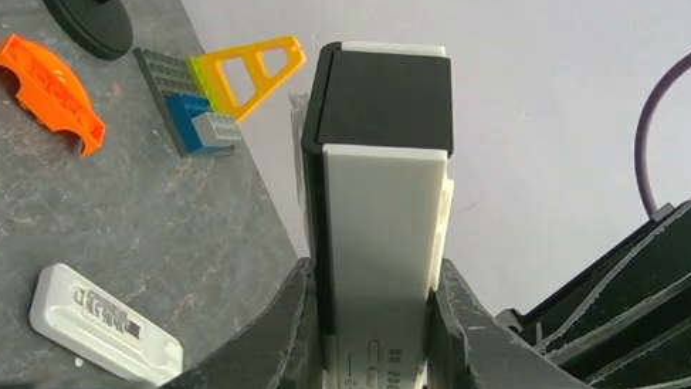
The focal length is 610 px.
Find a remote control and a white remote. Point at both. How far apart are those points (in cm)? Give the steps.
Remote control: at (383, 219), depth ≈ 10.3 cm
White remote: at (105, 325), depth ≈ 40.3 cm
Gap in the image plane ≈ 20.4 cm
Depth gap = 40.3 − 10.3 = 30.0 cm
Straight-line distance = √(gap in the image plane² + depth gap²) = √(20.4² + 30.0²) = 36.3 cm
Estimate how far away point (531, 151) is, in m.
0.860
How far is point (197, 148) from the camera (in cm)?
65.3
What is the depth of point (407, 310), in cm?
12.0
